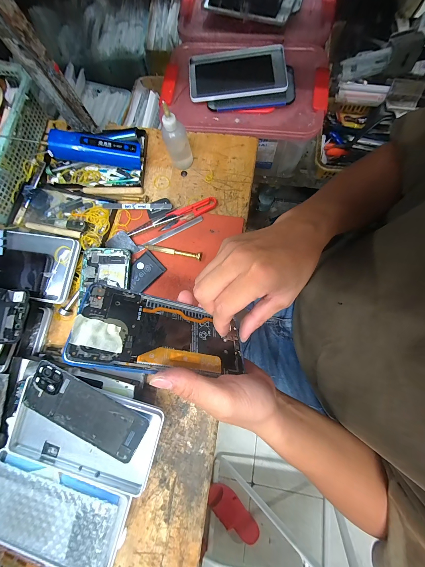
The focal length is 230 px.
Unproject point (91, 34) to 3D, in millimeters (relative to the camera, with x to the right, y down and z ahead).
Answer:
(-281, -576, 524)

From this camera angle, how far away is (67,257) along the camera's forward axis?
13.81 inches

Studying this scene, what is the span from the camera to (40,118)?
394 millimetres

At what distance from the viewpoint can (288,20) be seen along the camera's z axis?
42.4 cm

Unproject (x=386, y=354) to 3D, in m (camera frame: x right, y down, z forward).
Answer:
(0.198, 0.081, 0.257)

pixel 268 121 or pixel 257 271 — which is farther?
pixel 268 121

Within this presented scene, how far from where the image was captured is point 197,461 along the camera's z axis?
310 mm

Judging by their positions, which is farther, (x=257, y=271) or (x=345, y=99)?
(x=345, y=99)

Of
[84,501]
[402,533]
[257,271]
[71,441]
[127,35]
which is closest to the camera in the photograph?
[257,271]

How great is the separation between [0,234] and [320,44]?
26.12 inches

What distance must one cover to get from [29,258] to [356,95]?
69.2cm

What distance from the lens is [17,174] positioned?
0.370 metres

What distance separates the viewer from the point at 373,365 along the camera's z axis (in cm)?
26.8

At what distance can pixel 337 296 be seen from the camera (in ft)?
1.095

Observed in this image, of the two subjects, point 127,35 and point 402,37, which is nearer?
point 402,37

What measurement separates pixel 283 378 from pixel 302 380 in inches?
1.44

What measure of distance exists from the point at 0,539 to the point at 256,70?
800 mm

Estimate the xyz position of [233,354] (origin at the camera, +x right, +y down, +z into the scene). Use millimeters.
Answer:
(22, 74, 235)

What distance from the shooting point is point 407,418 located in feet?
0.725

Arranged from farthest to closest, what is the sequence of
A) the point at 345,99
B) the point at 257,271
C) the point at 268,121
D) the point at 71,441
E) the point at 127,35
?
the point at 127,35 > the point at 345,99 > the point at 268,121 > the point at 71,441 > the point at 257,271

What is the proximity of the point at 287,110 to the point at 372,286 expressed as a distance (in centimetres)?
36.0

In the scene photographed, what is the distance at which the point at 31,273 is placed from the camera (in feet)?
1.141

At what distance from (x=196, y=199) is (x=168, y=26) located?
46.6 cm
